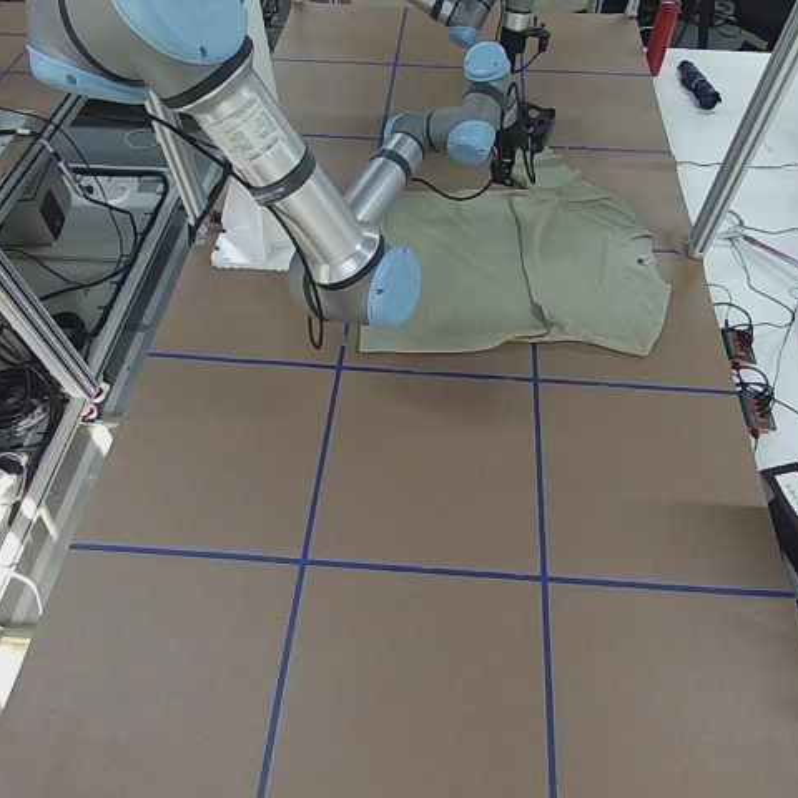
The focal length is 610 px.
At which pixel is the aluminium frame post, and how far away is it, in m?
(780, 68), 1.072 m
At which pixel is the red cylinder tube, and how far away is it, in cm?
(662, 30), 197.5 cm
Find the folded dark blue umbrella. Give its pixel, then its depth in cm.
(700, 87), 199.8 cm
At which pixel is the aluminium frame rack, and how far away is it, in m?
(20, 321), 1.747 m
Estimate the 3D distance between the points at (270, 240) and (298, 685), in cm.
93.5
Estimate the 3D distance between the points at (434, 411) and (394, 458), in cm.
12.8
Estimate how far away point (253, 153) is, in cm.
68.4
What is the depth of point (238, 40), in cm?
59.6
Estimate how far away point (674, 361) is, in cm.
126.7
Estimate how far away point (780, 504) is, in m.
1.116
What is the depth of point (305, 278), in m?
0.908
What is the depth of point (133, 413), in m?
1.188
